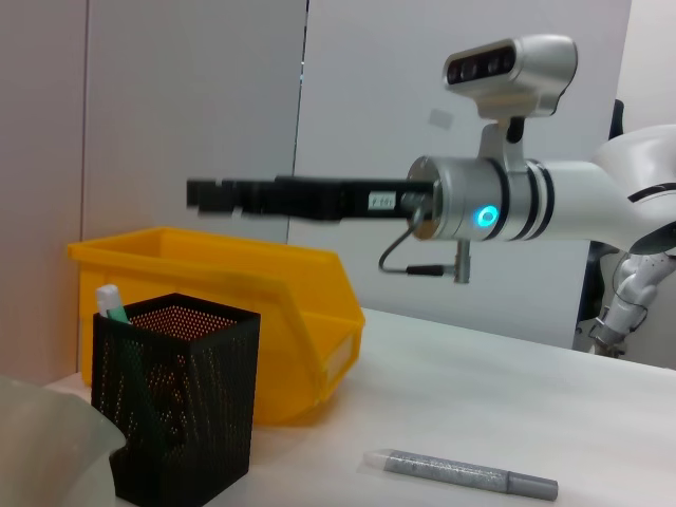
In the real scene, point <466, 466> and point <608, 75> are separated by 21.5in, point to point.
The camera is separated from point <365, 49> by 33.8in.
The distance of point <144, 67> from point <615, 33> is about 21.5in.
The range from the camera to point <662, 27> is 95.8in.
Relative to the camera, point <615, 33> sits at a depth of 30.3in.
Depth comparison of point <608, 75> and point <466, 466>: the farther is point <608, 75>.
